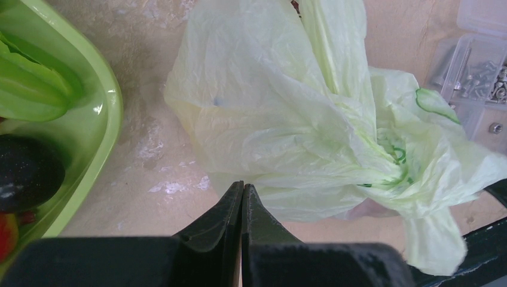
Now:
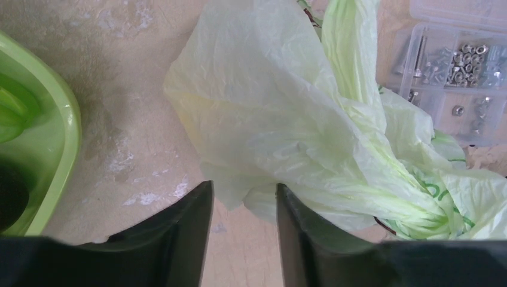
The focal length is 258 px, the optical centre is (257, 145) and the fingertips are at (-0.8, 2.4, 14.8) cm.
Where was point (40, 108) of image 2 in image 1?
[83, 91]
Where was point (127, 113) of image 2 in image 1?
[161, 102]
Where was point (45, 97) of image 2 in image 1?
[88, 80]
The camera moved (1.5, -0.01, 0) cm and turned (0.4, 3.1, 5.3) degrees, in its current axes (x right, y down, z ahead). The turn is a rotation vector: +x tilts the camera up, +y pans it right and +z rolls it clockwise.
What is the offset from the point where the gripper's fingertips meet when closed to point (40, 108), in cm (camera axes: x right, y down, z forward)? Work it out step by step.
In image 1: (83, 91)
Lens distortion: small
With the camera's turn undone = (83, 91) rotated by (-0.4, -3.1, -5.3) degrees = (58, 108)
Parallax in x = 58 - 40 = 18 px
Pixels from centre = 58 - 257 = -199 px
Depth = (focal length · move right - pixels from centre · move ahead) / parallax = (258 · 1.5 - (-199) · 0) / 18 = (387 - 0) / 18 = 387 / 18 = 21.5 cm
Right of the camera ≈ -18.4 cm
Down from the camera ≈ -3.2 cm
From the fingertips = (right, down, depth) - fingertips = (-18.4, -3.2, 21.5) - (-0.8, 2.4, 14.8) = (-17.6, -5.6, 6.7) cm
Between the fingers? no
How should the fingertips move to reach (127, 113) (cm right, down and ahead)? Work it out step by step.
In image 1: (161, 102)
Lens distortion: small, but the shift is too small to rely on once the turn is undone
Estimated depth ≈ 25.0 cm
Right of the camera ≈ -12.8 cm
Down from the camera ≈ -3.2 cm
From the fingertips = (right, down, depth) - fingertips = (-12.8, -3.2, 25.0) - (-0.8, 2.4, 14.8) = (-12.0, -5.6, 10.2) cm
Between the fingers? no
